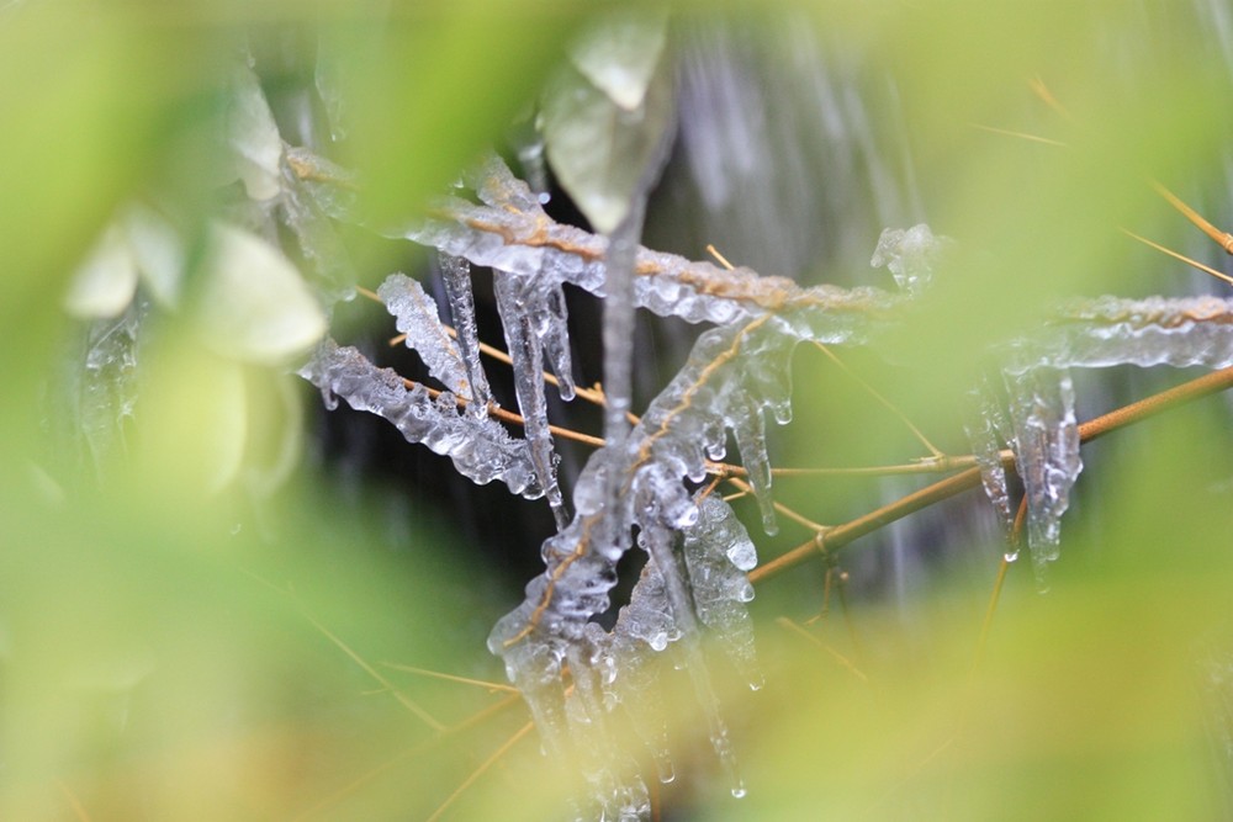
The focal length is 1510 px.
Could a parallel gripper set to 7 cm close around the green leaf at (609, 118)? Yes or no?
Yes
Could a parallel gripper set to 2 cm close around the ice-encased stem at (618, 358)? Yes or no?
Yes
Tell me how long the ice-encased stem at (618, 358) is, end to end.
9.7 cm
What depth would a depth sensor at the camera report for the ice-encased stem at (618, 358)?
42.8 cm
